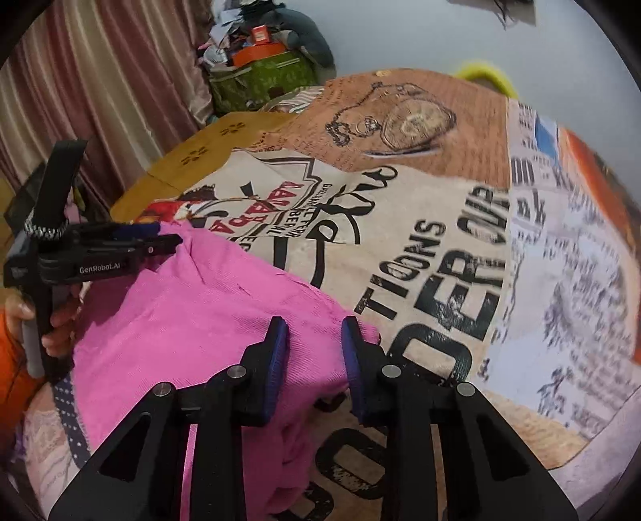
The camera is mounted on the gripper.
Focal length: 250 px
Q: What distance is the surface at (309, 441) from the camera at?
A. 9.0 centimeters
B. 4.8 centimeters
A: A
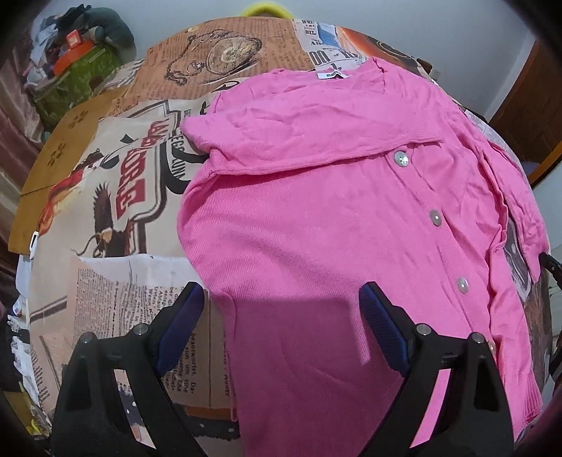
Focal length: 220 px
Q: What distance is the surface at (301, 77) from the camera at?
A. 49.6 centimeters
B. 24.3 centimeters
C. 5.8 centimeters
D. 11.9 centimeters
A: B
